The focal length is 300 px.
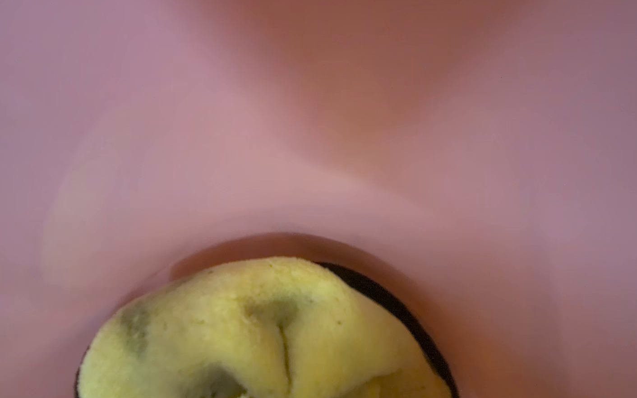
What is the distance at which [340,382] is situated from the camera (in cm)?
7.7

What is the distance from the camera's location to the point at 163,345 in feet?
0.251

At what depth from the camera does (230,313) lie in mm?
77

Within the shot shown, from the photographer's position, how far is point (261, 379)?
2.86 inches

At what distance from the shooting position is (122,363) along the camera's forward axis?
0.076 m

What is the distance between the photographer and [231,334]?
2.96 inches

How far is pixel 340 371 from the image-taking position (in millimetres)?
78

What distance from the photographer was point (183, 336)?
7.6 cm
